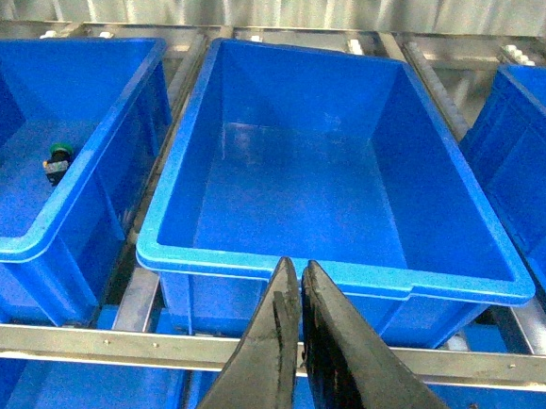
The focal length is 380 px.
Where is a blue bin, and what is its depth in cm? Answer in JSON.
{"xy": [311, 155], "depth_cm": 71.3}
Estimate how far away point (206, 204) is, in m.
0.59
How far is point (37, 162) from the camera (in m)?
0.65
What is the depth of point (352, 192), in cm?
63.9
